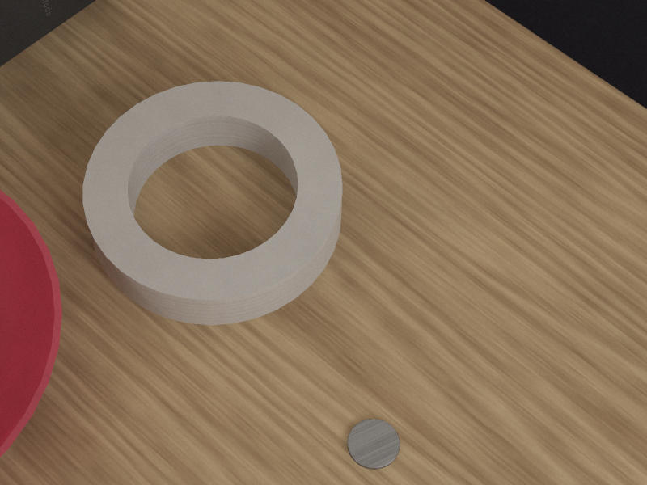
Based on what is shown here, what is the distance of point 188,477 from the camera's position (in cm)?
52.9

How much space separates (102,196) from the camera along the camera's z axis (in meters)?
0.569

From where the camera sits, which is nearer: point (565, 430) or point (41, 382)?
point (41, 382)

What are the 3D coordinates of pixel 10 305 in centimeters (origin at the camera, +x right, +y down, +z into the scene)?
(-13.4, 2.7, 55.0)

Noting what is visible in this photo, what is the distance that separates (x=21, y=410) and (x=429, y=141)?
231 mm

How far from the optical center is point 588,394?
54.9 centimetres

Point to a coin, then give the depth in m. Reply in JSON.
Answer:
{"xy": [373, 444], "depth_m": 0.534}

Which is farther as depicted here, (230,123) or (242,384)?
(230,123)

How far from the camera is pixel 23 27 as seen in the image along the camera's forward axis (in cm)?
62.8

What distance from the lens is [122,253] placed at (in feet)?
1.819

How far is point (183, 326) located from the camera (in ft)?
1.849

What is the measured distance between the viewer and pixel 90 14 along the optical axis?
2.140ft

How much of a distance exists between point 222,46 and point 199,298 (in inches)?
6.18

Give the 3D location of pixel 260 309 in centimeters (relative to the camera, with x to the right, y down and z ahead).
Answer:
(-2.8, 3.0, 56.1)

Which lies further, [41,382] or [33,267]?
[33,267]

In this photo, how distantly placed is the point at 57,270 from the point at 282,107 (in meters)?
0.127

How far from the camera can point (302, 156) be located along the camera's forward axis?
22.84 inches

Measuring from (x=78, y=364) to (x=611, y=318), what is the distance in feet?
0.769
